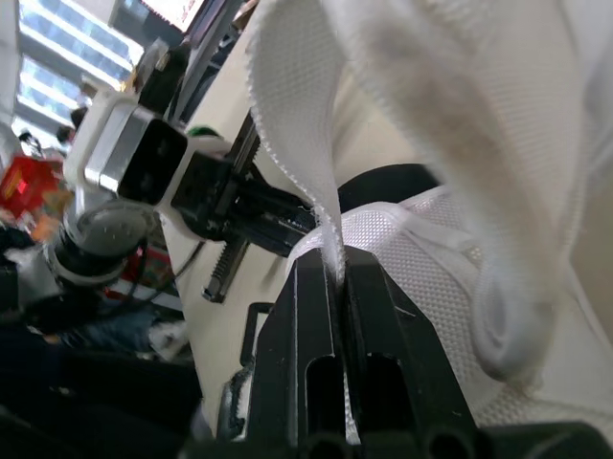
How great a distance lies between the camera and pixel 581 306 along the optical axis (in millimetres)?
93

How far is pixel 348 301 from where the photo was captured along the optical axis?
0.237ft

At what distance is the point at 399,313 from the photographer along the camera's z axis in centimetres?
6.8

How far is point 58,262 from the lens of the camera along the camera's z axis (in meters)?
0.310

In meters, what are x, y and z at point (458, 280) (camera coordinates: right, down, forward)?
(0.040, 0.013, 0.100)

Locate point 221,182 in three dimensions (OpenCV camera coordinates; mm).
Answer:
(-49, -28, 213)

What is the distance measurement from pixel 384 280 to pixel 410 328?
11 millimetres

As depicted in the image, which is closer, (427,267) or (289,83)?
(289,83)

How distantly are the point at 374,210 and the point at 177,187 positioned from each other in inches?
4.85

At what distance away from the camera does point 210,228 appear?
22.2 centimetres

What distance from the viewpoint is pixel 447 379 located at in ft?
0.198

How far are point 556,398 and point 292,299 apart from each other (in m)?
0.069

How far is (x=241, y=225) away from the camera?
0.223 m

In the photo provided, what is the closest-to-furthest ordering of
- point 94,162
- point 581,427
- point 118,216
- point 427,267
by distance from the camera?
point 581,427 → point 427,267 → point 94,162 → point 118,216

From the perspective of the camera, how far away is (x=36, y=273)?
32.4 cm

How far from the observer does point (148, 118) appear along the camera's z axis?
0.591 ft

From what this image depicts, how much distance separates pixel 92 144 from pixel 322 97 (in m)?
0.145

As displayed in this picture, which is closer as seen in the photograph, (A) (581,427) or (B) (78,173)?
(A) (581,427)

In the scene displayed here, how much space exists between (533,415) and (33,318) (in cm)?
37.9

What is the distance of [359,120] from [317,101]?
175 mm

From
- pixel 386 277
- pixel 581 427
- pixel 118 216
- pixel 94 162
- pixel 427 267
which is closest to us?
pixel 581 427

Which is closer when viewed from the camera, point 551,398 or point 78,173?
point 551,398

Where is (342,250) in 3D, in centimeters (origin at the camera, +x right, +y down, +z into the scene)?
(0.7, 0.4, 7.8)
